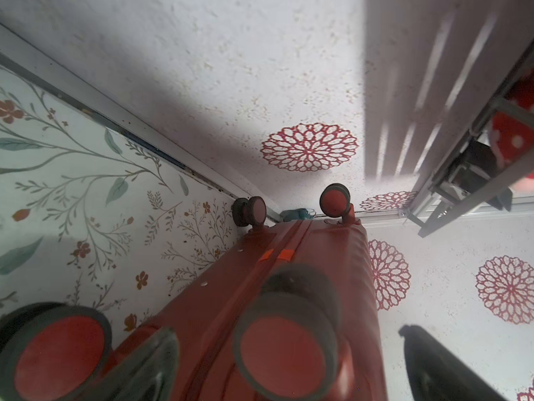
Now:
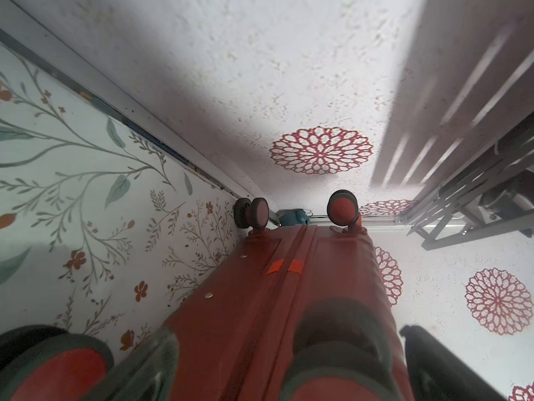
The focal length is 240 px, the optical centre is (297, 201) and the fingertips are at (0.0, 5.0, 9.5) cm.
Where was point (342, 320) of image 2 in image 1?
[294, 280]
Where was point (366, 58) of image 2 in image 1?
[327, 55]
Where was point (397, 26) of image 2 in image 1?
[347, 24]
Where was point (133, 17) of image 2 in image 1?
[120, 41]
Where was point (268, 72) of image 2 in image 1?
[243, 77]
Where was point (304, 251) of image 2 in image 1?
[295, 242]
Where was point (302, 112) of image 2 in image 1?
[282, 111]
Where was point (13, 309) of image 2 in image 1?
[30, 287]
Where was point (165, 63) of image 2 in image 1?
[152, 78]
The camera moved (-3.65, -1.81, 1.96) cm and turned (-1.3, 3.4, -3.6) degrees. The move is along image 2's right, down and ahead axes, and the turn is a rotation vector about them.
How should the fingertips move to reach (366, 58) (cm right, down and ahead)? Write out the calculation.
Match in image 1: (327, 55)
Lens distortion: small
Without the rotation = (327, 55) rotated by (1.3, -3.4, 3.6) degrees = (322, 50)
Disparity in x = 322 − 366 = -44 px
Pixels from centre = 322 − 297 = 25 px
Depth = (focal length × move right − pixels from centre × move ahead) ÷ disparity = (240 × (-3.65) − 25 × 1.96) ÷ (-44) = (-876 − 49) ÷ (-44) = -925 ÷ (-44) = 21.0 cm
Right of the camera ≈ 6.1 cm
Down from the camera ≈ -11.8 cm
From the fingertips = (right, down, depth) − fingertips = (6.1, -11.8, 21.0) − (0.0, 5.0, 9.5) = (6.1, -16.8, 11.5) cm
Would closing now pinch that exact spot? no
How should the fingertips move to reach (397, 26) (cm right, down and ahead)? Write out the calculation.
Match in image 1: (347, 24)
Lens distortion: small
Without the rotation = (347, 24) rotated by (1.3, -3.4, 3.6) degrees = (344, 21)
Disparity in x = 344 − 397 = -53 px
Pixels from centre = 344 − 297 = 47 px
Depth = (focal length × move right − pixels from centre × move ahead) ÷ disparity = (240 × (-3.65) − 47 × 1.96) ÷ (-53) = (-876 − 92.12) ÷ (-53) = -968.12 ÷ (-53) = 18.3 cm
Right of the camera ≈ 7.7 cm
Down from the camera ≈ -12.5 cm
From the fingertips = (right, down, depth) − fingertips = (7.7, -12.5, 18.3) − (0.0, 5.0, 9.5) = (7.7, -17.5, 8.8) cm
Would closing now pinch that exact spot? no
